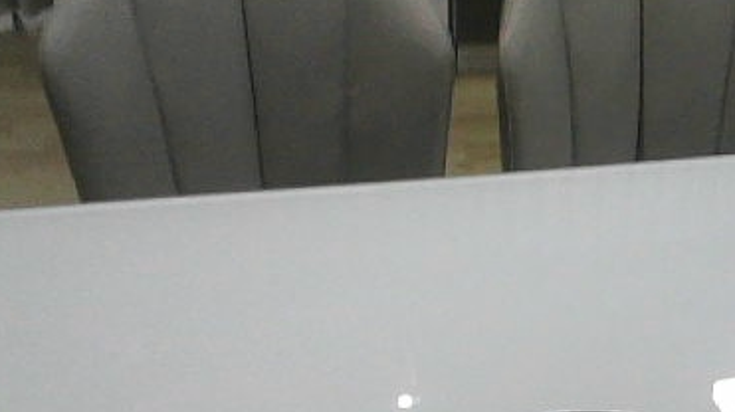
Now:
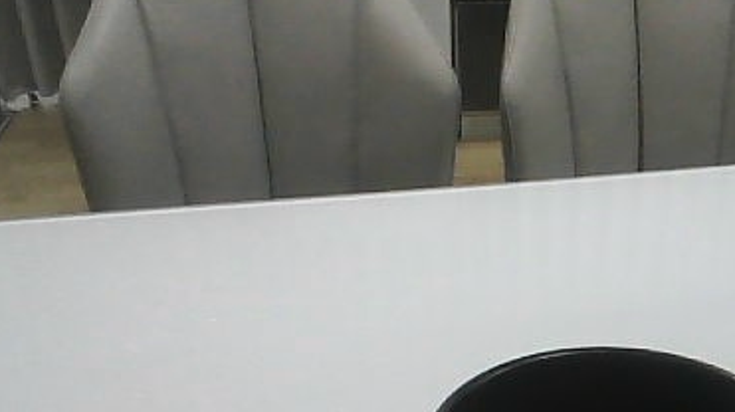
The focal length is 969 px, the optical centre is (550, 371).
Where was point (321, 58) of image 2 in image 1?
[312, 16]
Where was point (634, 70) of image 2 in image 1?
[637, 32]
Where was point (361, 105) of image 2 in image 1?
[353, 67]
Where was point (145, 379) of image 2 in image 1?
[127, 405]
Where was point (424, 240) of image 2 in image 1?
[415, 241]
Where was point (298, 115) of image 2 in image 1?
[287, 75]
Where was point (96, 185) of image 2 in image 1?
[78, 149]
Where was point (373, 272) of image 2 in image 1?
[362, 279]
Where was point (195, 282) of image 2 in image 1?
[178, 288]
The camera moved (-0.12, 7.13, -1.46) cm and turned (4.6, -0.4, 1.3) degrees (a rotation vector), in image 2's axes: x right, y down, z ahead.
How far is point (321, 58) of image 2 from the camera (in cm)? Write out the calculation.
In image 1: (312, 16)
Lens distortion: small
Without the rotation = (312, 16) rotated by (-4.6, 0.4, -1.3) degrees = (318, 108)
Parallax in y = 108 - 58 = 50 px
Pixels from centre = 108 - 371 = -263 px
Depth = (focal length * move down - pixels from centre * move ahead) / parallax = (969 * 7.13 - (-263) * (-1.46)) / 50 = (6908.97 - 383.98) / 50 = 6524.99 / 50 = 130.5 cm
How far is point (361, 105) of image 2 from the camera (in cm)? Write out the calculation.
In image 1: (353, 67)
Lens distortion: small
Without the rotation = (353, 67) rotated by (-4.6, 0.4, -1.3) degrees = (358, 155)
Parallax in y = 155 - 105 = 50 px
Pixels from centre = 155 - 371 = -216 px
Depth = (focal length * move down - pixels from centre * move ahead) / parallax = (969 * 7.13 - (-216) * (-1.46)) / 50 = (6908.97 - 315.36) / 50 = 6593.61 / 50 = 131.9 cm
